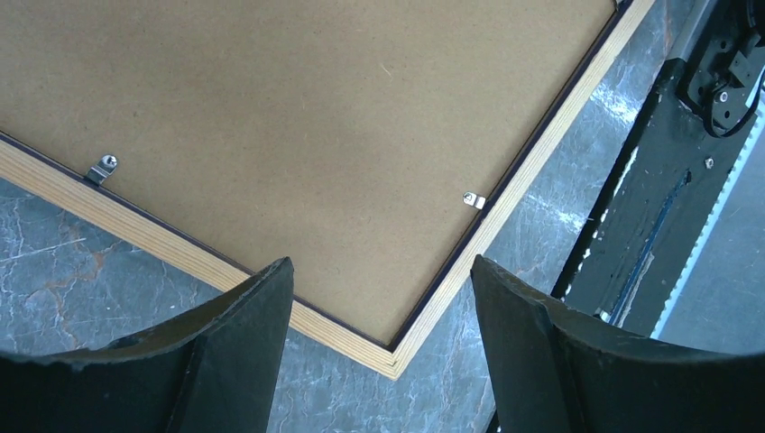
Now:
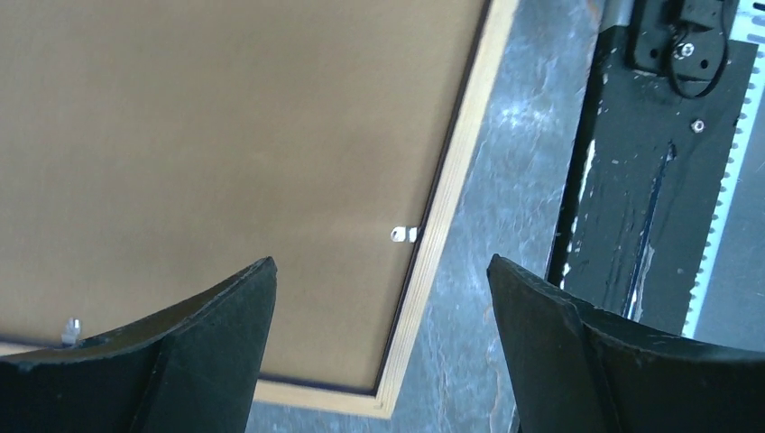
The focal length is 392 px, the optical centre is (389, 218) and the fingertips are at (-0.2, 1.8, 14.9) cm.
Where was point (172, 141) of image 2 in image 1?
out of view
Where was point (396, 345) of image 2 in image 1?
[432, 304]
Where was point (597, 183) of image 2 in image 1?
[629, 185]
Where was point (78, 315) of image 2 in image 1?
[120, 154]
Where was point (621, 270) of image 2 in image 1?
[623, 268]
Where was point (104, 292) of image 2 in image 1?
[163, 137]
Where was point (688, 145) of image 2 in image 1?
[698, 176]
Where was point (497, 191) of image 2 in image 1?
[558, 163]
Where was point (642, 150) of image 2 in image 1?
[666, 169]
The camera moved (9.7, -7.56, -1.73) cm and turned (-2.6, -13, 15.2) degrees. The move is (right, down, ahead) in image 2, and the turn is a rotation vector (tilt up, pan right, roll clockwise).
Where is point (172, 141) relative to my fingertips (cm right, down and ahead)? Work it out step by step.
Match in image 1: out of view, so can't triangulate
Depth: about 22.9 cm
Right of the camera = (x - centre x) * depth / focal length = (172 - 389) * 22.9 / 392 = -12.7 cm
Down from the camera = (y - centre y) * depth / focal length = (141 - 218) * 22.9 / 392 = -4.5 cm
Offset = (right, down, depth) - fingertips = (-12.7, -4.5, 22.9) - (-0.2, 1.8, 14.9) = (-12.5, -6.3, 8.0) cm
Between the fingers? no
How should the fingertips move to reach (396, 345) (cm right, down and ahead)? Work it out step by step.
Match in image 1: (432, 304)
Lens distortion: small
With the camera's turn undone = (432, 304) rotated by (2.6, 13, -15.2) degrees = (544, 263)
Shift in x = 544 - 396 = 148 px
Pixels from centre = 544 - 389 = 155 px
Depth = (focal length * move right - pixels from centre * move ahead) / shift = (392 * 9.7 - 155 * (-1.73)) / 148 = (3802.4 - (-268.15)) / 148 = 4070.55 / 148 = 27.5 cm
Right of the camera = (x - centre x) * depth / focal length = (396 - 389) * 27.5 / 392 = 0.5 cm
Down from the camera = (y - centre y) * depth / focal length = (345 - 218) * 27.5 / 392 = 8.9 cm
Offset = (right, down, depth) - fingertips = (0.5, 8.9, 27.5) - (-0.2, 1.8, 14.9) = (0.7, 7.1, 12.6) cm
Between the fingers? no
